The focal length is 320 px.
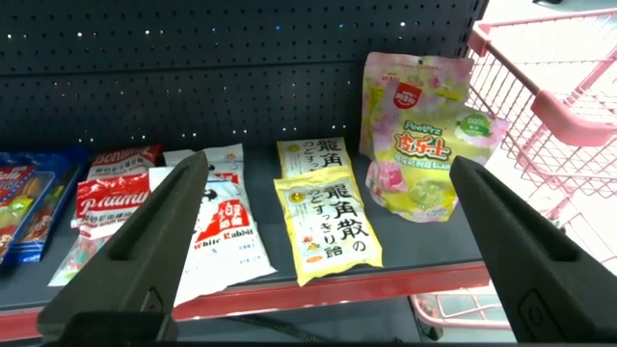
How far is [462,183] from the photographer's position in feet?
0.410

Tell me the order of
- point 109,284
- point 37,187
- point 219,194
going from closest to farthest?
point 109,284 < point 219,194 < point 37,187

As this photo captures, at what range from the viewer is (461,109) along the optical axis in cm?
41.9

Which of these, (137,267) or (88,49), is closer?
(137,267)

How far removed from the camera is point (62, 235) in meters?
0.483

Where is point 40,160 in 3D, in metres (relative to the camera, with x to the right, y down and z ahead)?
(-0.460, -0.032, 0.537)

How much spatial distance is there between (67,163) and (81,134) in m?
0.056

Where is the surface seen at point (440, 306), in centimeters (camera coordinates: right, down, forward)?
(32.6, 31.6, 79.0)

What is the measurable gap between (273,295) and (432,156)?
291mm

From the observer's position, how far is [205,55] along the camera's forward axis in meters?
0.488

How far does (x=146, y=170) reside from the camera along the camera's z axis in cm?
53.7

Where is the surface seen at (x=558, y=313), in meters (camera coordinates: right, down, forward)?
(0.057, 0.031, 0.073)

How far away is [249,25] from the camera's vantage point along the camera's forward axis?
46.5 cm

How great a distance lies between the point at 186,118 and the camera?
561 mm

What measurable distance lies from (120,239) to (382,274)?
16.19 inches

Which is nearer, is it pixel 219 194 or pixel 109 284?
pixel 109 284

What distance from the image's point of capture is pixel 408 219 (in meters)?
0.507

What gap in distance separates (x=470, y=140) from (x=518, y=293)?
35.4 cm

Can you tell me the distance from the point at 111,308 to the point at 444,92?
1.734 feet

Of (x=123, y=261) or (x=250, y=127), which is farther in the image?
(x=250, y=127)

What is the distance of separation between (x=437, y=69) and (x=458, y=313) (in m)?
0.593

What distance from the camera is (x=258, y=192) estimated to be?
0.536m

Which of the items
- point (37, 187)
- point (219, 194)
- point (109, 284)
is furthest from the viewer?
point (37, 187)
